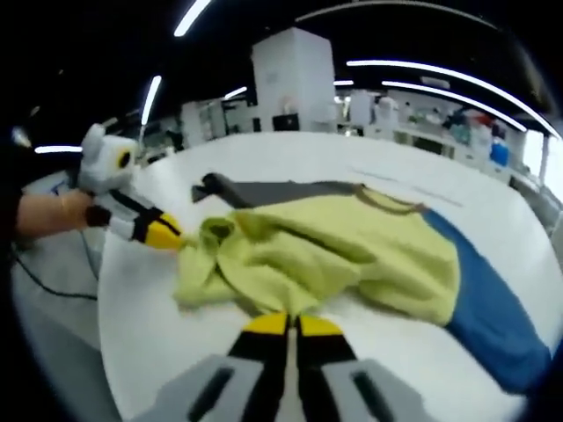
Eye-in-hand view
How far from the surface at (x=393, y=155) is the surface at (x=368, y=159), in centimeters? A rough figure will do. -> My estimate is 16 cm.
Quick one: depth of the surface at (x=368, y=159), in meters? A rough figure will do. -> Somewhere near 0.51 m.
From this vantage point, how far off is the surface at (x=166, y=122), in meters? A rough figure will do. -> The surface at (x=166, y=122) sits about 3.96 m away.
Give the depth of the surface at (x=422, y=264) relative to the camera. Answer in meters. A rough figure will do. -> It's about 0.14 m away.
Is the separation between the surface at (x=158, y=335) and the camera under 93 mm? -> No.
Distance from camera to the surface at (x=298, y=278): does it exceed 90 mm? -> Yes.
